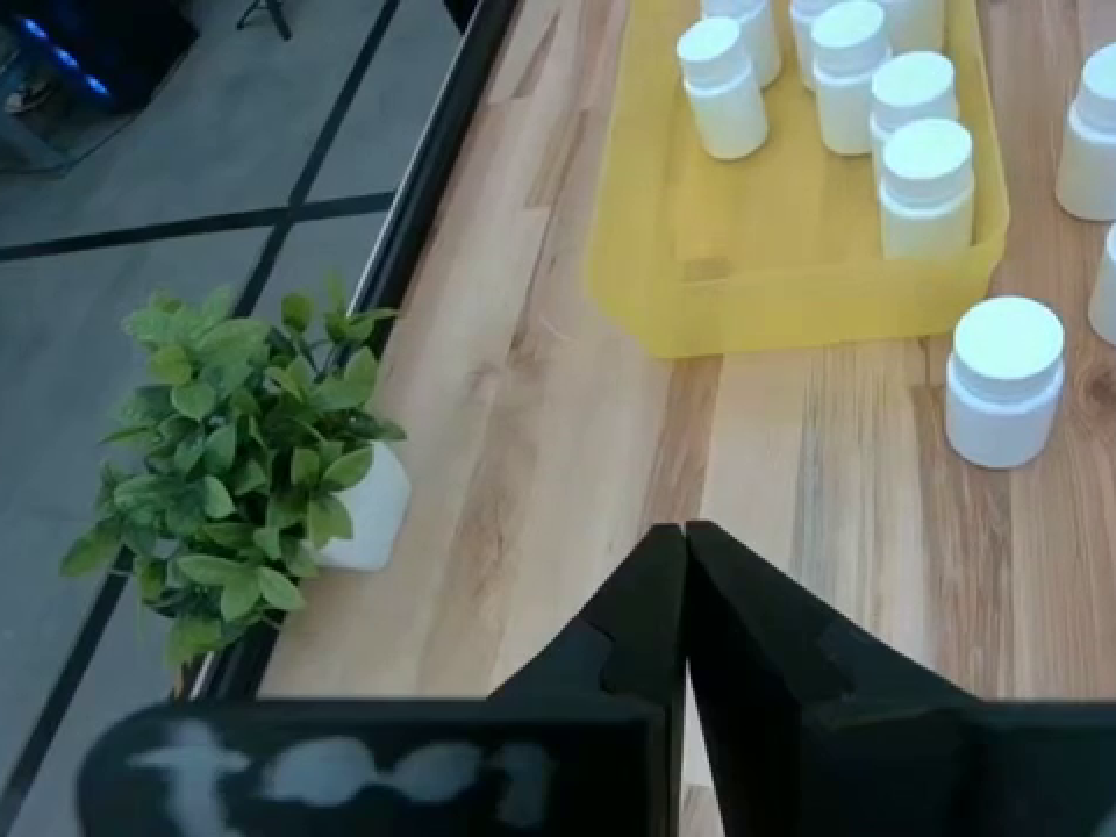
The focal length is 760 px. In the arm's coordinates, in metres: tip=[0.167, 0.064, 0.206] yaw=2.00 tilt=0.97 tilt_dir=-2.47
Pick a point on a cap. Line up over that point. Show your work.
Cap: pixel (852, 36)
Spot straight below the gripper: (844, 777)
Error right in the picture ~ 0.062 m
Error up in the picture ~ 0.313 m
Picture right, in the arm's axes = (cos(yaw), sin(yaw)) = (cos(2.00), sin(2.00)) = (-0.416, 0.909)
Picture up, in the arm's axes = (-sin(yaw), cos(yaw)) = (-0.909, -0.416)
Move = error right * picture right + error up * picture up = 0.062 * (-0.416, 0.909) + 0.313 * (-0.909, -0.416) = (-0.310, -0.074) m
Goal = tip + move = (0.167, 0.064) + (-0.310, -0.074) = (-0.143, -0.010) m
Distance to move = sqrt((-0.310)**2 + (-0.074)**2) = 0.319 m
Lined up before moving (within 0.02 m)? 0.319 >= 0.02, so no
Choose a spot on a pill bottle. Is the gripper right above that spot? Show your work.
Pill bottle: pixel (1005, 363)
Spot straight below the gripper: (844, 777)
Error right in the picture ~ 0.080 m
Error up in the picture ~ 0.117 m
Picture right, in the arm's axes = (cos(yaw), sin(yaw)) = (cos(2.00), sin(2.00)) = (-0.416, 0.909)
Picture up, in the arm's axes = (-sin(yaw), cos(yaw)) = (-0.909, -0.416)
Move = error right * picture right + error up * picture up = 0.080 * (-0.416, 0.909) + 0.117 * (-0.909, -0.416) = (-0.140, 0.024) m
Goal = tip + move = (0.167, 0.064) + (-0.140, 0.024) = (0.027, 0.088) m
Distance to move = sqrt((-0.140)**2 + 0.024**2) = 0.142 m
Lined up (within 0.02 m)? 0.142 >= 0.02, so no
